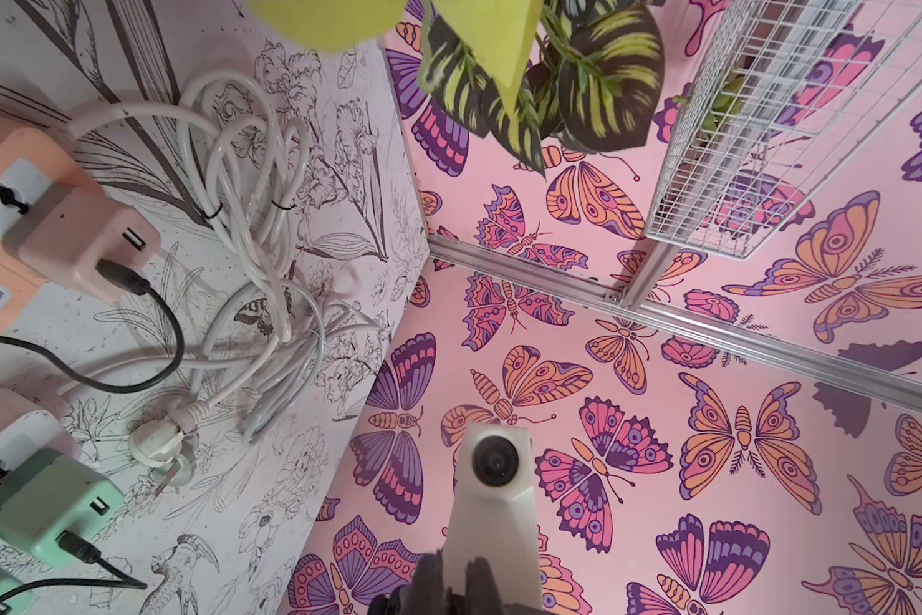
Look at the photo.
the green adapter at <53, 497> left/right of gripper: Left.
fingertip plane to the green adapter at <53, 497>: 3.8 in.
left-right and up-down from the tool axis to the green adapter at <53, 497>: 8.1 in left, 3.0 in down.
